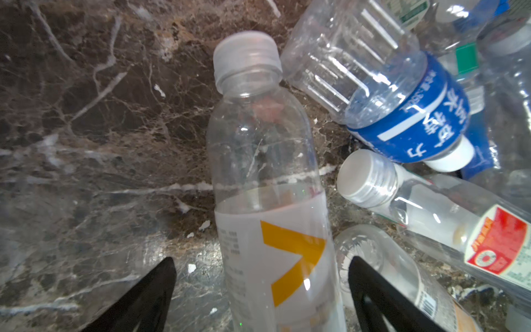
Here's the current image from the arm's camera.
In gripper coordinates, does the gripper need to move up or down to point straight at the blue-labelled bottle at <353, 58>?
Up
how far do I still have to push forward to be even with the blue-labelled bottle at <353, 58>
~5.3 centimetres
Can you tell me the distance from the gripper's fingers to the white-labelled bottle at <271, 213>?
~3.1 centimetres
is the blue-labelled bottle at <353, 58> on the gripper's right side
Yes
